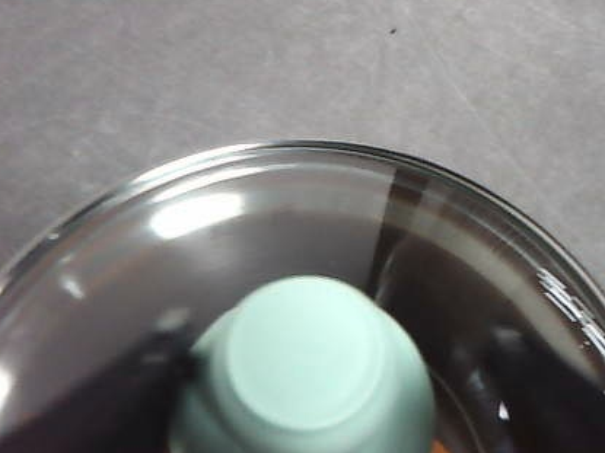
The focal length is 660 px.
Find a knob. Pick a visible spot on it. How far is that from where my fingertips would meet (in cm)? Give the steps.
Where the fingertips would meet: pixel (342, 338), depth ≈ 12.3 cm
Knob: pixel (305, 391), depth ≈ 10.1 cm
Ahead = object depth - fingertip depth = 10.1 - 12.3 = -2.2 cm
Right of the fingertips ≈ -0.6 cm
Down from the fingertips ≈ 0.3 cm
Distance = √(ahead² + right² + down²) = √((-2.2)² + (-0.6)² + 0.3²) = 2.3 cm
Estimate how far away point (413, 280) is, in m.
0.175
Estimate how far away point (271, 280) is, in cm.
17.1
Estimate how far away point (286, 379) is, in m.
0.102
